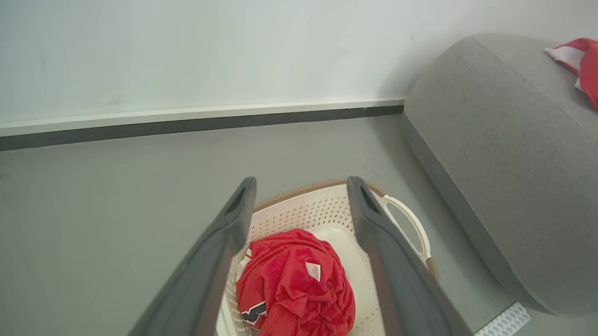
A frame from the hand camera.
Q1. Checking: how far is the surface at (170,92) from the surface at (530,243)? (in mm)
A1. 738 millimeters

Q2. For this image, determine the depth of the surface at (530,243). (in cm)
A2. 36.9 centimeters

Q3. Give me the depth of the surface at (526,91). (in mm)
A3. 377 millimeters

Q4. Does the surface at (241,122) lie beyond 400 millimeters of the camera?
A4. yes

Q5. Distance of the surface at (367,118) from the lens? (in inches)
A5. 28.3 inches

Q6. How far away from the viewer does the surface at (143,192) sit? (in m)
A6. 0.446 meters

